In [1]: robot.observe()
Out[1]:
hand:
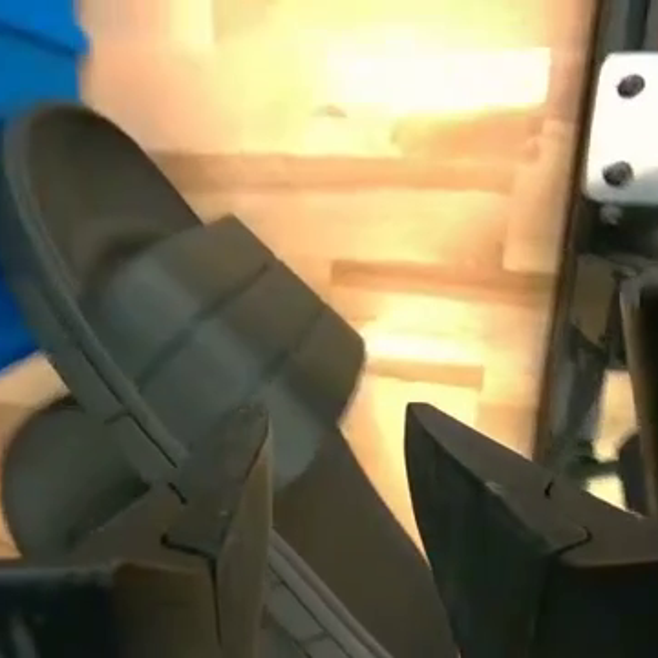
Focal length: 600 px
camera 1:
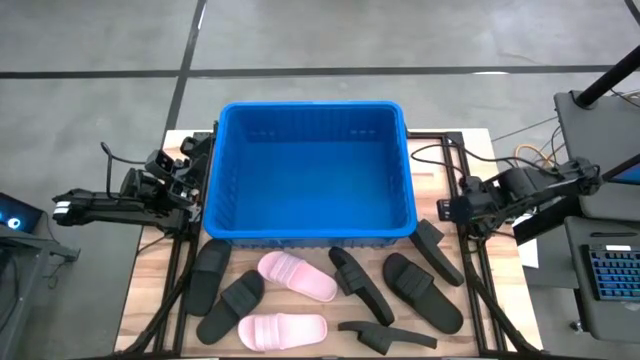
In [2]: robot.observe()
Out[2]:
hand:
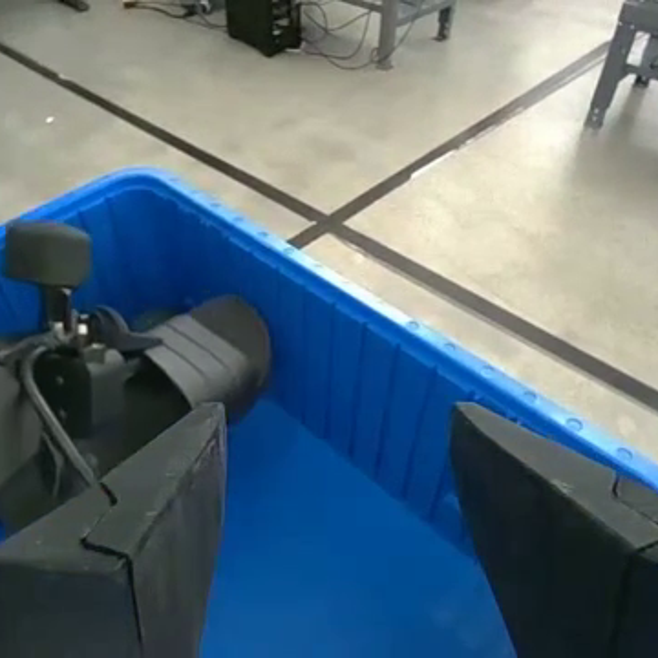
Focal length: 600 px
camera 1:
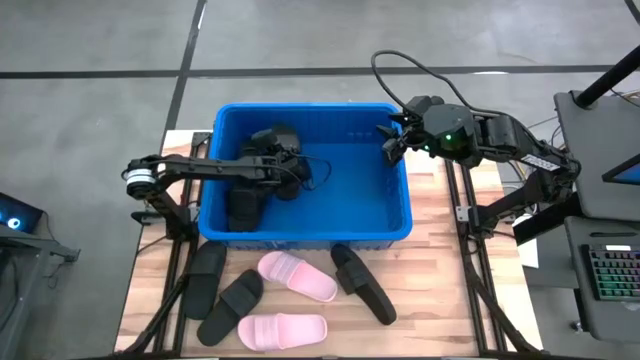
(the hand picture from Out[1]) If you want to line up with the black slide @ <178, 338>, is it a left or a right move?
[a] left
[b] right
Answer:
a
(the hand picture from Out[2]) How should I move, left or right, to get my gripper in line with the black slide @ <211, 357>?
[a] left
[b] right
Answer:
a
